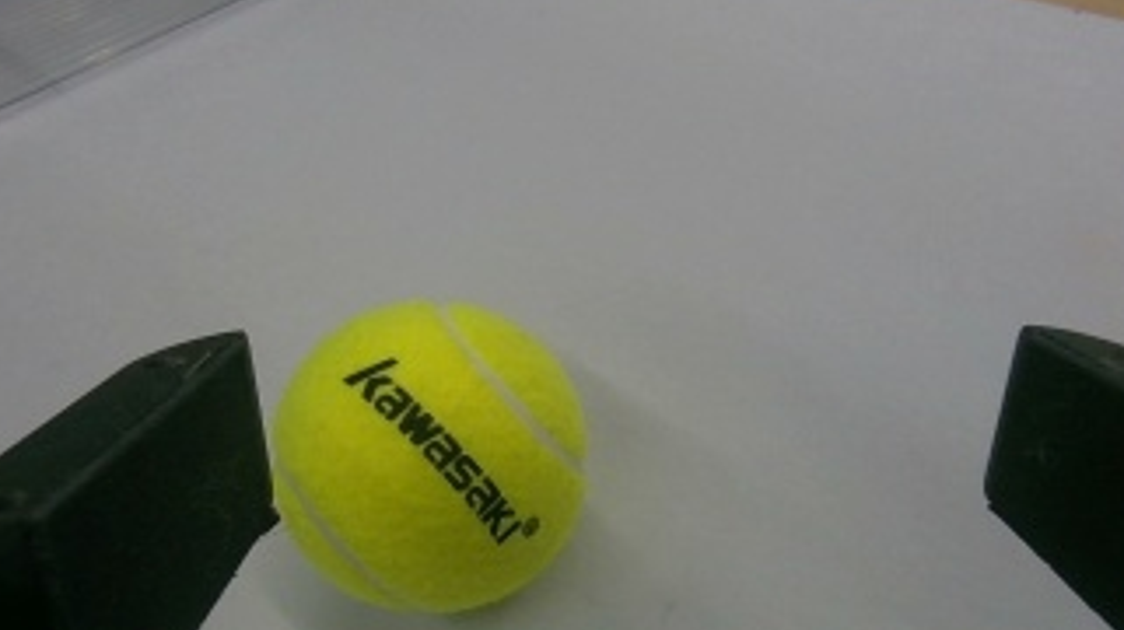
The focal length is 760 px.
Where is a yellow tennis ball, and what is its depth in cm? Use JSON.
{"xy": [428, 418], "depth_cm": 13.5}
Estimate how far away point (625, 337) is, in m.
0.227
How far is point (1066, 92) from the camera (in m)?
0.288
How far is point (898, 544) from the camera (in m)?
0.177
